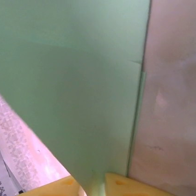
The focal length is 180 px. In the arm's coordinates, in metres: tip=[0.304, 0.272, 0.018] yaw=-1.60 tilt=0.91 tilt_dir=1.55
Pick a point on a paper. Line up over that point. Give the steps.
Paper: at (75, 83)
Where the gripper would land: (95, 181)
Gap right in the picture ≈ -0.008 m
Gap up in the picture ≈ 0.051 m
Picture right, in the arm's axes = (cos(yaw), sin(yaw)) = (cos(-1.60), sin(-1.60)) = (-0.029, -1.000)
Picture up, in the arm's axes = (-sin(yaw), cos(yaw)) = (1.000, -0.029)
Move = gap right * picture right + gap up * picture up = -0.008 * (-0.029, -1.000) + 0.051 * (1.000, -0.029) = (0.051, 0.007) m
Goal = tip + move = (0.304, 0.272) + (0.051, 0.007) = (0.355, 0.279) m
Distance to move = sqrt(0.051^2 + 0.007^2) = 0.051 m
Lined up already (within 0.02 m)? 0.051 >= 0.02, so no
